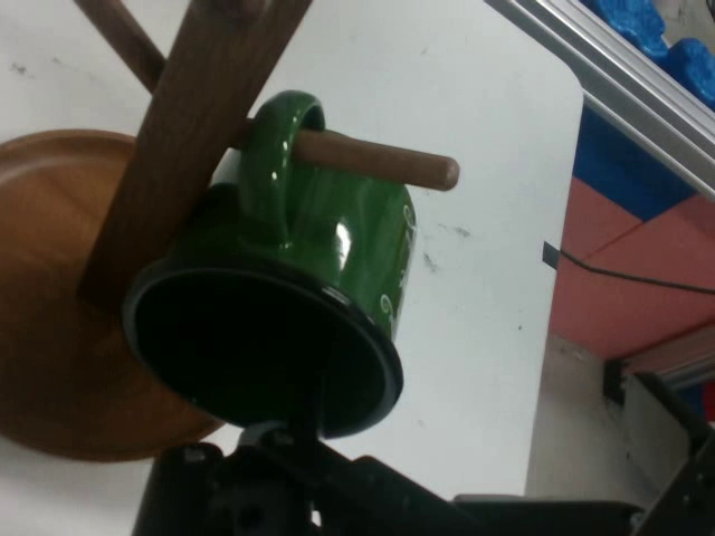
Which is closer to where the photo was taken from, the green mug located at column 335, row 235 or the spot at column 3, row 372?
Pretty sure it's the green mug located at column 335, row 235.
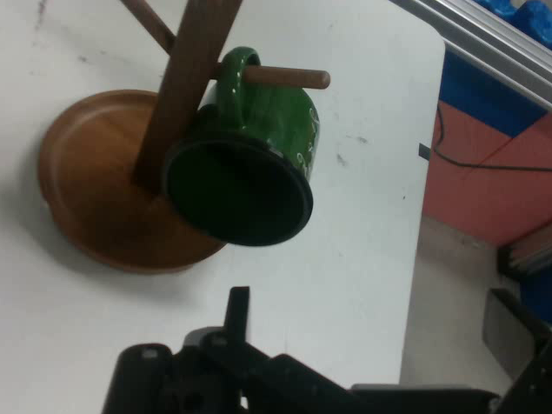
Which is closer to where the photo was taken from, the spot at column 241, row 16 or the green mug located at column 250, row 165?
Pretty sure it's the green mug located at column 250, row 165.
